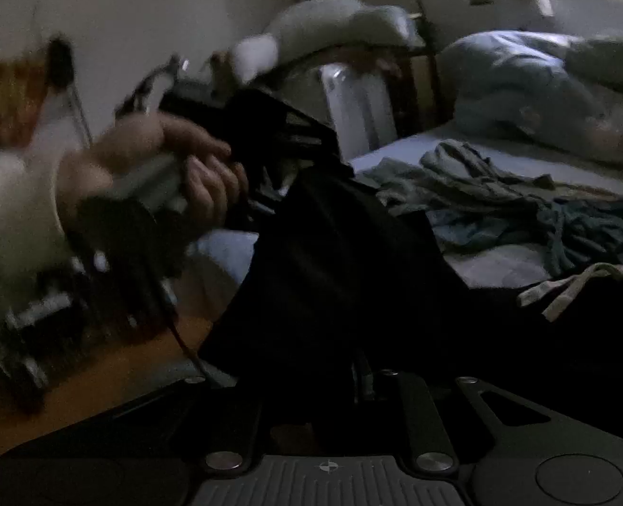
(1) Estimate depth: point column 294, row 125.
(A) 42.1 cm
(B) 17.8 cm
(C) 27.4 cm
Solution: (C) 27.4 cm
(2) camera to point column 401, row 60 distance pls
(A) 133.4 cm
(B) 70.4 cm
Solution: (A) 133.4 cm
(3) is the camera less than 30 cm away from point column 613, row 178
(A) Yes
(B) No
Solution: (B) No
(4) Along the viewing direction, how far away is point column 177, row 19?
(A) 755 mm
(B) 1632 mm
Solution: (B) 1632 mm
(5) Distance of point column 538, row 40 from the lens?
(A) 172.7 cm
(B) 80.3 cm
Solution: (B) 80.3 cm
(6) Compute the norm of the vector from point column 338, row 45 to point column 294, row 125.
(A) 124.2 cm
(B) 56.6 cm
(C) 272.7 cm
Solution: (A) 124.2 cm
